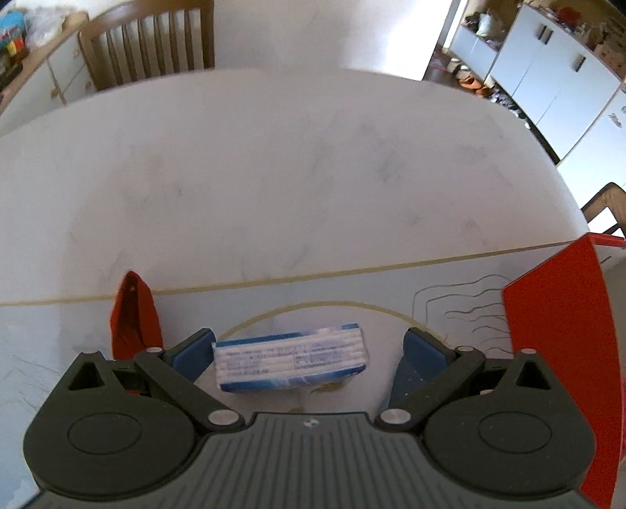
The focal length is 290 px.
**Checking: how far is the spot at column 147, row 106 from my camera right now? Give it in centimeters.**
About 28.2 centimeters.

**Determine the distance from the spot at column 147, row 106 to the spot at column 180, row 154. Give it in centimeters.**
About 11.4 centimeters.

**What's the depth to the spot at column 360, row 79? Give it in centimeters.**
About 33.8 centimeters.

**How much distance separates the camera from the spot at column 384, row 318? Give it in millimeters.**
About 207 millimeters.

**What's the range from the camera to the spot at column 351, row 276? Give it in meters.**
About 0.218 meters.

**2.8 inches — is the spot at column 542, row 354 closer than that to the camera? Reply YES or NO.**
NO.

